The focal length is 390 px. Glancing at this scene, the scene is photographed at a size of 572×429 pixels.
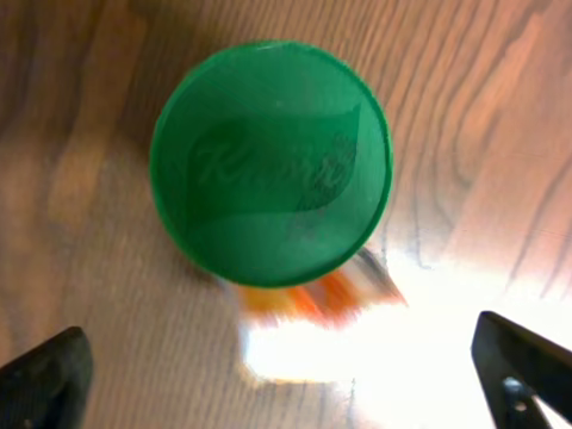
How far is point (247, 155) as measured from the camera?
0.102 metres

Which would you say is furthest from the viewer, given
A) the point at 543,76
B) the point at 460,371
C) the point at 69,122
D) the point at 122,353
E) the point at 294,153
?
the point at 460,371

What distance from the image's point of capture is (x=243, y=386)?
206mm

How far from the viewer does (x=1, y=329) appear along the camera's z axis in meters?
0.174

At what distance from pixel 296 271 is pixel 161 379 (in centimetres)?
12.7

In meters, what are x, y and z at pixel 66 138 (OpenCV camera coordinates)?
(-0.097, -0.033, 0.167)

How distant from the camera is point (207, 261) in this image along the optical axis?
106 mm

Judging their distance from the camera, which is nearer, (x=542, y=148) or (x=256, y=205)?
(x=256, y=205)

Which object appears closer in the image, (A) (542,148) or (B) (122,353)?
(B) (122,353)

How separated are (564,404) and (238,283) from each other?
0.075 metres

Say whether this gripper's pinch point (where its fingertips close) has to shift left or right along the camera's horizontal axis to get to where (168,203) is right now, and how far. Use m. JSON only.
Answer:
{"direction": "left", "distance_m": 0.028}

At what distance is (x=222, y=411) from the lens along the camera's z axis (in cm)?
20.5

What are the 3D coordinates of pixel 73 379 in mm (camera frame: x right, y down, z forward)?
(-49, 38, 87)

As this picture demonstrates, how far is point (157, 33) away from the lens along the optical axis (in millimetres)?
167

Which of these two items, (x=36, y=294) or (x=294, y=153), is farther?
(x=36, y=294)

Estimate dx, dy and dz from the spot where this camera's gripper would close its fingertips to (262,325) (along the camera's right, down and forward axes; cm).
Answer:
(-0.9, 2.3, 10.5)

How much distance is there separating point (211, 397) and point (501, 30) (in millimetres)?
244

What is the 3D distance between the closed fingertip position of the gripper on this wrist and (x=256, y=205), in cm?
3.9

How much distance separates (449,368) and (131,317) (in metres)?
0.184

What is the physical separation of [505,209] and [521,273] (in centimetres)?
4.2

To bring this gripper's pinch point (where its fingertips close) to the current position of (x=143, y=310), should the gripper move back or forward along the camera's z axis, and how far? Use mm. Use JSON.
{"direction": "forward", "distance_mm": 92}

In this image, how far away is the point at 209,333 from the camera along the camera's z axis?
0.196 metres

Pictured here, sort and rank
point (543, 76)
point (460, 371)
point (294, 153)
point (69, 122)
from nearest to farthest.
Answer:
1. point (294, 153)
2. point (69, 122)
3. point (543, 76)
4. point (460, 371)

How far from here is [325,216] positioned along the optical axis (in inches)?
4.31

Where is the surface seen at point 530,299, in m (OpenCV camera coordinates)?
(0.148, 0.052, 0.238)

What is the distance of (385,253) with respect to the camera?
210 millimetres

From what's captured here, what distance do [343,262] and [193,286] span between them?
10.1cm
